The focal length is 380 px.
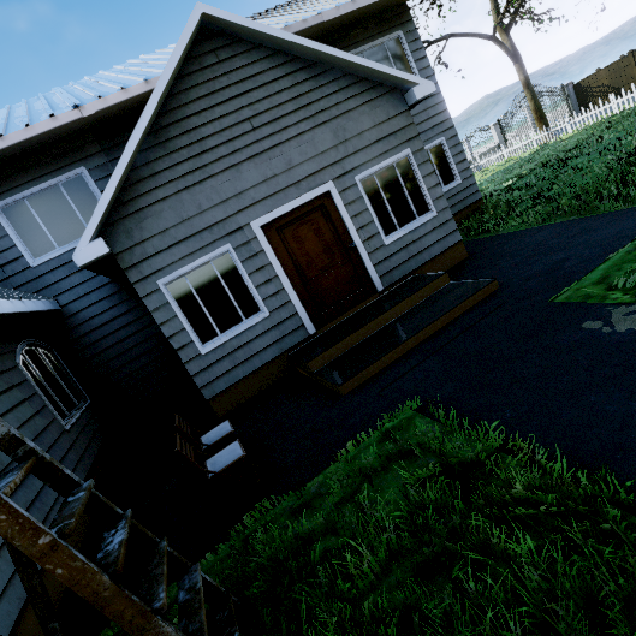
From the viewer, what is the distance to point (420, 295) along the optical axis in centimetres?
675

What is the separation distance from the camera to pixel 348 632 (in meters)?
2.28

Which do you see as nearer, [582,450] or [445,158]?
[582,450]

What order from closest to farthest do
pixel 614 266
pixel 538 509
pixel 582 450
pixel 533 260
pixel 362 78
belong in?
1. pixel 538 509
2. pixel 582 450
3. pixel 614 266
4. pixel 533 260
5. pixel 362 78

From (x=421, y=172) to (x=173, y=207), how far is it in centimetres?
477

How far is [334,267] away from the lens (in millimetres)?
7268

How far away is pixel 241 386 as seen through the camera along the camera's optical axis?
262 inches

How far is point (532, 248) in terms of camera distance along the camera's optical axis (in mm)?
6987

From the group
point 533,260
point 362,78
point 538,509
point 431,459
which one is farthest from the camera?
point 362,78

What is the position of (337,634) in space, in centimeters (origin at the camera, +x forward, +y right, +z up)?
(230, 11, -194)

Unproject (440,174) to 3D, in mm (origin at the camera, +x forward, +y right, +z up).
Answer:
(11601, 3568, 4170)

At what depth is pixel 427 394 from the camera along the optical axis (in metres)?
4.22

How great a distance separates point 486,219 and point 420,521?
988 centimetres

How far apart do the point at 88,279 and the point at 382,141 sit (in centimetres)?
683

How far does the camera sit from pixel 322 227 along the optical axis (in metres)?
7.16

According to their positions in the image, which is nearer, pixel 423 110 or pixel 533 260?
pixel 533 260

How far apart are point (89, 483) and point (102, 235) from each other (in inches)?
185

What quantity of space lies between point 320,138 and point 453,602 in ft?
22.5

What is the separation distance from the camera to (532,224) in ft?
27.5

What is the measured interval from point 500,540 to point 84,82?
14630 millimetres

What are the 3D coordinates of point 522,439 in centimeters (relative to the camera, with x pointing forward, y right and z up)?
(304, 159, -95)

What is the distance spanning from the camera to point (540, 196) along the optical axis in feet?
33.9

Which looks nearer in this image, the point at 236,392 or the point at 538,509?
the point at 538,509
